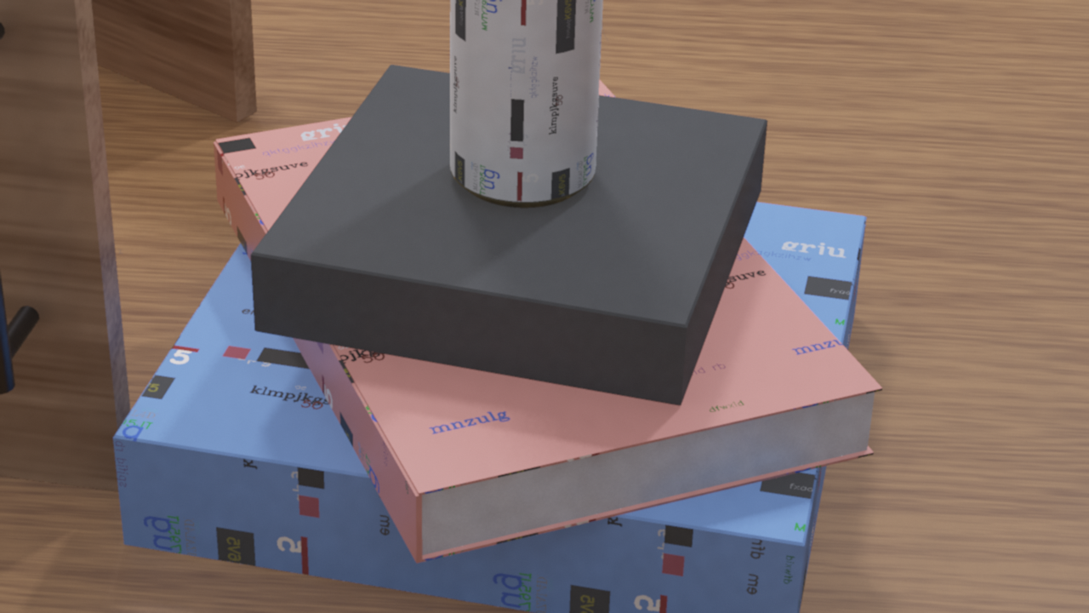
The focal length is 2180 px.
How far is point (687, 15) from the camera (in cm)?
117.4
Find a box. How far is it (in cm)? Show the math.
Pixel: (515, 272)
Edge pixels: (300, 188), (733, 264)
Size in the image = √((733 − 300)² + (264 − 188)²) = 440 px
Physical size ≈ 15.9 cm
Distance from the camera = focal length × physical size / size in the image = 2180 × 15.9 / 440 = 78.8 cm
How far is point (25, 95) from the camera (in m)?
0.724
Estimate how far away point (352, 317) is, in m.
0.752
